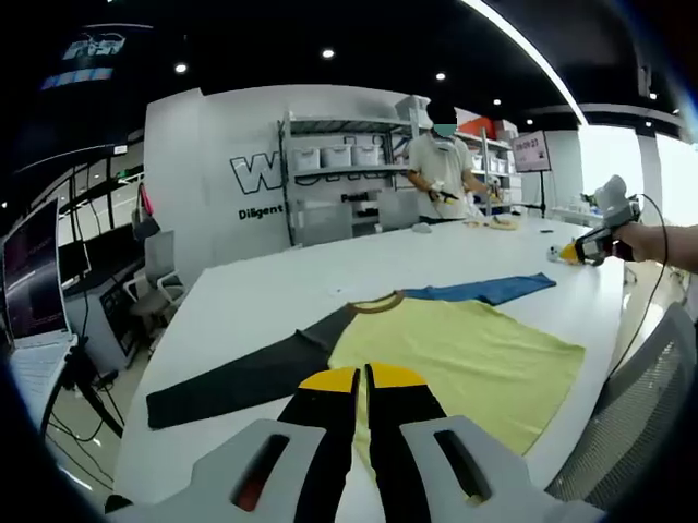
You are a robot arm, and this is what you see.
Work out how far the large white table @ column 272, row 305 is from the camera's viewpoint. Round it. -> I'd estimate 54 centimeters.
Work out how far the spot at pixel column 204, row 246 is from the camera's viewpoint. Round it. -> I'd estimate 222 centimeters.
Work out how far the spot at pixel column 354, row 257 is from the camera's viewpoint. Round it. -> I'd estimate 88 centimeters.
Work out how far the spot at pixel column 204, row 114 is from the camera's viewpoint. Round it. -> I'd estimate 186 centimeters.
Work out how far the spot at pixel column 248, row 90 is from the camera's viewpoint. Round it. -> I'd estimate 202 centimeters.
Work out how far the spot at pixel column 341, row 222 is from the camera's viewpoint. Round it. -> I'd estimate 206 centimeters.
